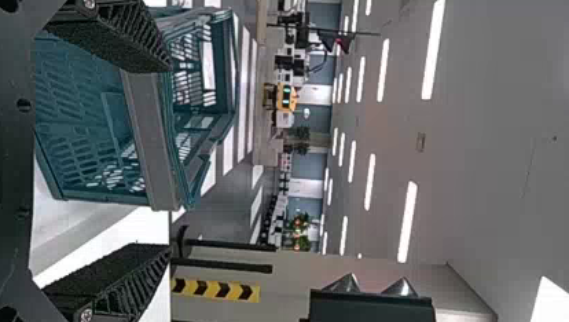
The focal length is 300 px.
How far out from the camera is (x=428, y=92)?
3.900 meters

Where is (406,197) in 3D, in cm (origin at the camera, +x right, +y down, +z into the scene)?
(180.9, 54.3, 444.1)

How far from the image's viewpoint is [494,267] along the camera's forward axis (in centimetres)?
242.5

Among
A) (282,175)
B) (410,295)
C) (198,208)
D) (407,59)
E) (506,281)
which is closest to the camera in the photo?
(410,295)

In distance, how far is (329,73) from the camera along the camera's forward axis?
10375 mm

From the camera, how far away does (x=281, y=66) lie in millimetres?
8836

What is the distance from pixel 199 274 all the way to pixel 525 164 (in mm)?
2713

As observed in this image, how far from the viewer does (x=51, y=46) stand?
26.9 centimetres

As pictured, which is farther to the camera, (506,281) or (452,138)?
(452,138)

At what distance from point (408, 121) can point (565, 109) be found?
2692 mm

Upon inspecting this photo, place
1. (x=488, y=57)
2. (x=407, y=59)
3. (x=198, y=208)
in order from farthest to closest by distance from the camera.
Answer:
(x=407, y=59) > (x=198, y=208) > (x=488, y=57)

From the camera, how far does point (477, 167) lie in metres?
2.744

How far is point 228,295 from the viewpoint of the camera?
244.4cm

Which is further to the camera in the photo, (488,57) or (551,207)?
(488,57)

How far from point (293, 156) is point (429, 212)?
7.367 meters

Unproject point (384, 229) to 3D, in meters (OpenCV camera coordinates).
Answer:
(1.782, 1.219, 5.346)

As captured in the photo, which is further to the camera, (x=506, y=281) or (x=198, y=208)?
(x=198, y=208)

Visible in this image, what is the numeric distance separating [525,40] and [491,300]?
6.823 feet

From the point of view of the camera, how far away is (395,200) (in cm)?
487.8

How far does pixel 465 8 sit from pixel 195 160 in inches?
149.07

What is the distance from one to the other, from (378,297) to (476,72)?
241.9cm

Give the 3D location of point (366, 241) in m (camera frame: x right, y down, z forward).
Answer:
(1.773, 1.748, 6.487)

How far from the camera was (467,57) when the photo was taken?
303.2 centimetres
